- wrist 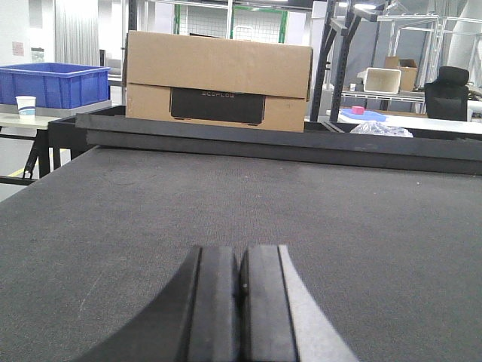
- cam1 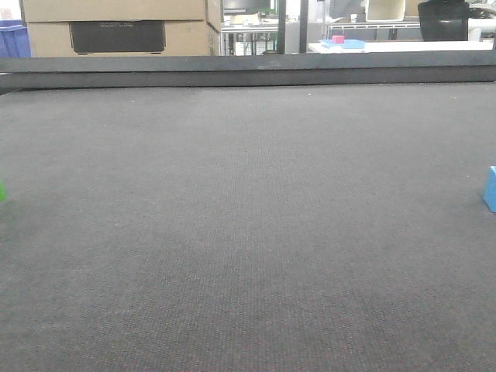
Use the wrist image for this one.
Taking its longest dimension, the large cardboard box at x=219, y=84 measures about 1.5 ft.
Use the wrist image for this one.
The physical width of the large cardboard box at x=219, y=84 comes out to 0.7 ft.
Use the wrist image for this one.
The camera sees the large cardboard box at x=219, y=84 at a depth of 3.0 ft.
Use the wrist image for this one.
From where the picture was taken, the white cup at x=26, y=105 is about 4.6 ft away.
